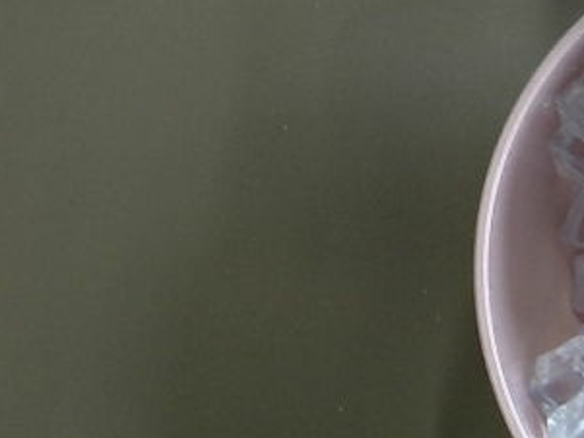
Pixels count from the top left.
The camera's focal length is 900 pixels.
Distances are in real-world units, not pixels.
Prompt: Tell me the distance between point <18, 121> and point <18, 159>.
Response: 0.016 m

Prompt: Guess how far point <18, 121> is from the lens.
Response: 0.372 m

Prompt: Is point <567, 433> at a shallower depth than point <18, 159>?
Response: yep

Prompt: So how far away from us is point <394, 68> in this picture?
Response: 0.354 m

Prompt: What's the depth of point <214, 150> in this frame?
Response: 0.360 m

